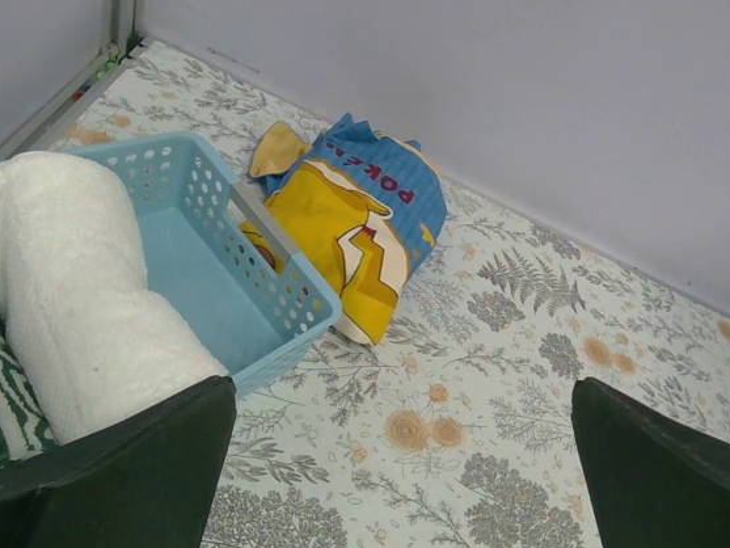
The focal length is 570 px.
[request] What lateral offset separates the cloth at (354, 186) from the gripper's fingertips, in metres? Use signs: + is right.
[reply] -0.057
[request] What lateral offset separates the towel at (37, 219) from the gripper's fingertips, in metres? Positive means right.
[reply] -0.231
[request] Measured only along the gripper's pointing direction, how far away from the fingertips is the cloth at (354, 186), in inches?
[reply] 15.0
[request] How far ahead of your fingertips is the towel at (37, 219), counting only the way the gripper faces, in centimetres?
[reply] 18.8
